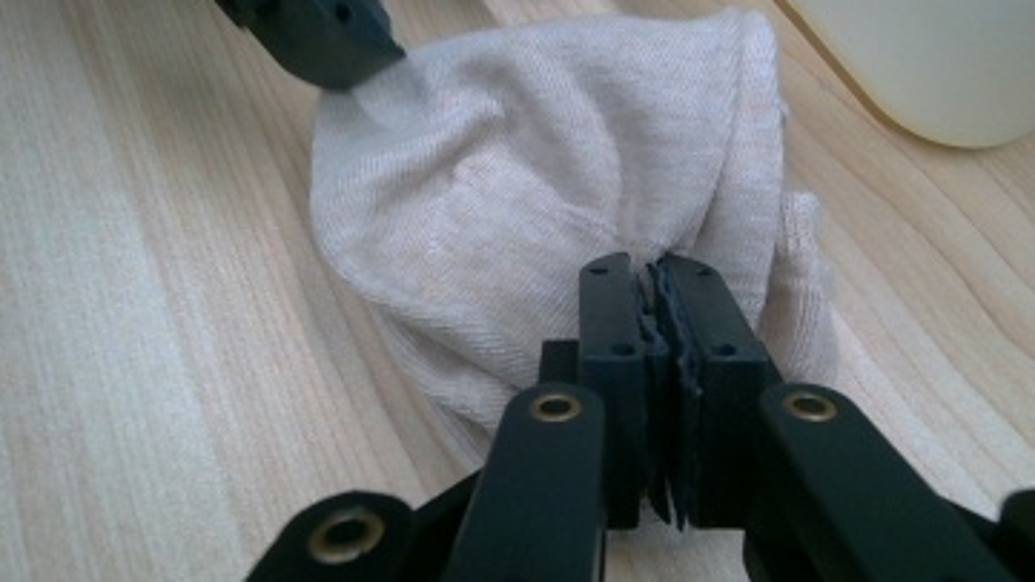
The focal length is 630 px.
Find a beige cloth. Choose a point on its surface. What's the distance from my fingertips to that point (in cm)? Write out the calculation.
Where the fingertips would meet: at (638, 300), depth ≈ 11.2 cm
Beige cloth: at (563, 141), depth ≈ 9.7 cm
Forward = object depth − fingertip depth = 9.7 − 11.2 = -1.5 cm
Right of the fingertips ≈ -1.3 cm
Down from the fingertips ≈ -2.6 cm
Total distance = √(forward² + right² + down²) = √((-1.5)² + (-1.3)² + (-2.6)²) = 3.3 cm
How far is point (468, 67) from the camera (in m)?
0.10
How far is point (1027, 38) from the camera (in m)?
0.12
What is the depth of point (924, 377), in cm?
12.5
